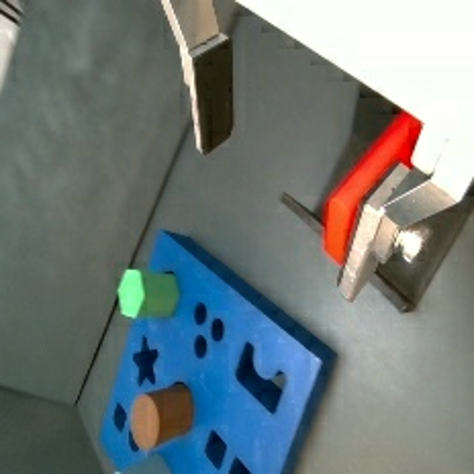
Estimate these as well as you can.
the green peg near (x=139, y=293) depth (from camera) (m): 0.324
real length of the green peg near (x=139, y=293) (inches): 2.4
